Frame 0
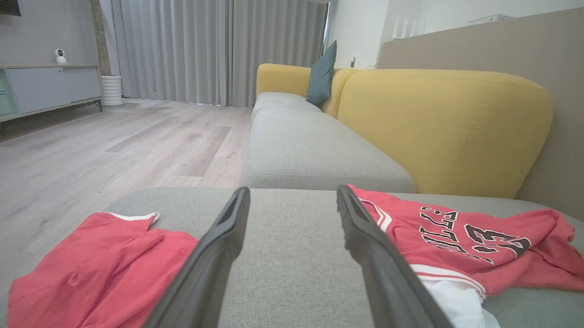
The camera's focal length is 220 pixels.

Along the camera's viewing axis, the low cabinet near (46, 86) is 67.1 inches out.
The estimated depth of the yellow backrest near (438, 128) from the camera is 27.3 inches.
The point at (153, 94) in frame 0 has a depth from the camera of 133.8 inches.
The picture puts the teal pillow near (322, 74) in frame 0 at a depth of 71.2 inches.
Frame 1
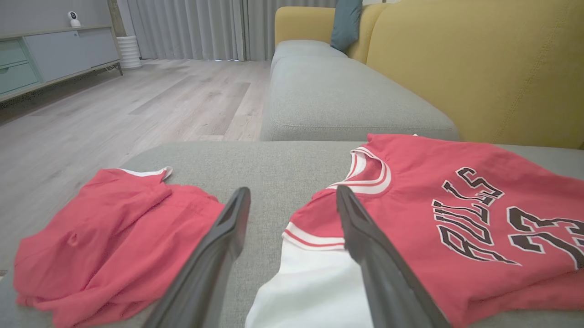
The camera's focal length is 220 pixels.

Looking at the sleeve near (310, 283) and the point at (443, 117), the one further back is the point at (443, 117).
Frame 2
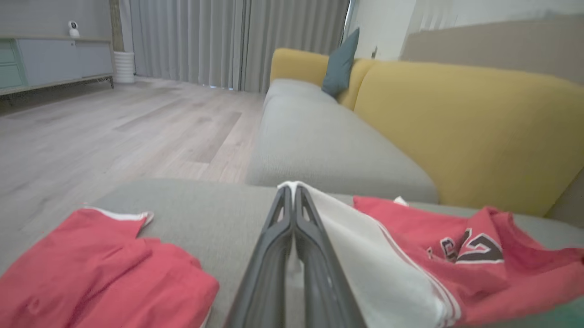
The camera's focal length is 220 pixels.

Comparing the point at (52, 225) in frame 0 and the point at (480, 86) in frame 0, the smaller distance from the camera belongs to the point at (480, 86) in frame 0.
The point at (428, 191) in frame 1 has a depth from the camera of 10.6 inches.
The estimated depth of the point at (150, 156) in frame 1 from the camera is 15.1 inches.
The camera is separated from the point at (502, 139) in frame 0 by 23.5 inches.
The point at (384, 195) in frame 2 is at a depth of 24.1 inches.
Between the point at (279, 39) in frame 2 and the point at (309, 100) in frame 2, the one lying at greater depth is the point at (279, 39) in frame 2.
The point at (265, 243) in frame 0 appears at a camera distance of 12.4 inches.
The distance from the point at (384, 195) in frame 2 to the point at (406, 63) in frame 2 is 34.1 inches.
